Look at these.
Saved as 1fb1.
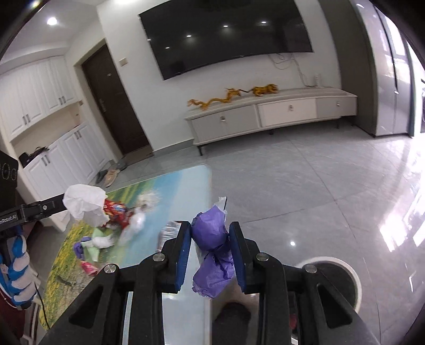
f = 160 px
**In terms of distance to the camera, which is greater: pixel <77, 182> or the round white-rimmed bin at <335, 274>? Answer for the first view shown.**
pixel <77, 182>

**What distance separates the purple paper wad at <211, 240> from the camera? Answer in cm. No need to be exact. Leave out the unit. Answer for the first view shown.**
11

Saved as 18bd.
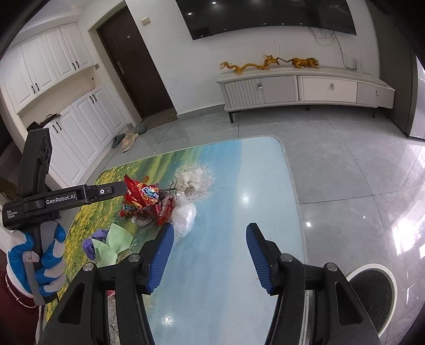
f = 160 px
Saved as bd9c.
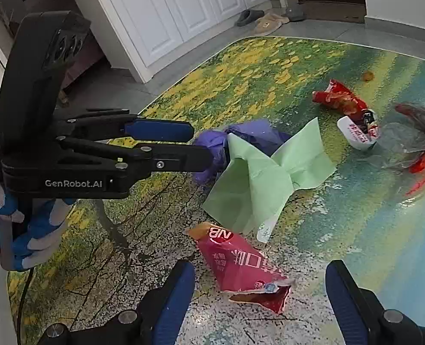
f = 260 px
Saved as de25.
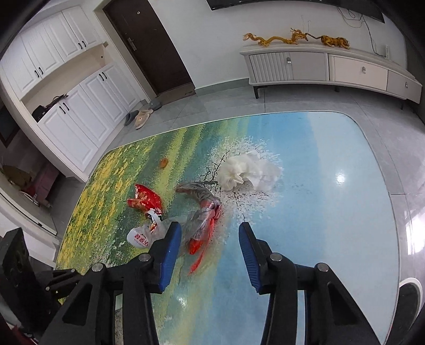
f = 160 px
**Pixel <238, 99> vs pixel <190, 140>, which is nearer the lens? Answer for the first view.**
pixel <238, 99>

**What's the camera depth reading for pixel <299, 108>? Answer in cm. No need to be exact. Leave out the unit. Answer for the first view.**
122

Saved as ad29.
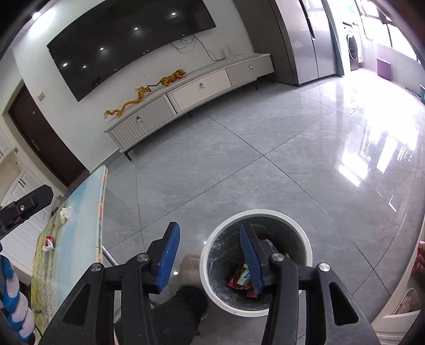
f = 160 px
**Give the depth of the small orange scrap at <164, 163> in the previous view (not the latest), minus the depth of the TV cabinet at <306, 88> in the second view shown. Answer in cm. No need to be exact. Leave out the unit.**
-72

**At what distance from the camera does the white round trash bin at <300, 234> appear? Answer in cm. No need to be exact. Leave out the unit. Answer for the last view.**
31

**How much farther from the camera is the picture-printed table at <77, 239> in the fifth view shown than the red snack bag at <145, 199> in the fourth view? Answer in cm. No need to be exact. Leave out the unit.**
7

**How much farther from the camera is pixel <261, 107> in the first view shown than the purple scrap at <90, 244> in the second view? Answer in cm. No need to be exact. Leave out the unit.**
103

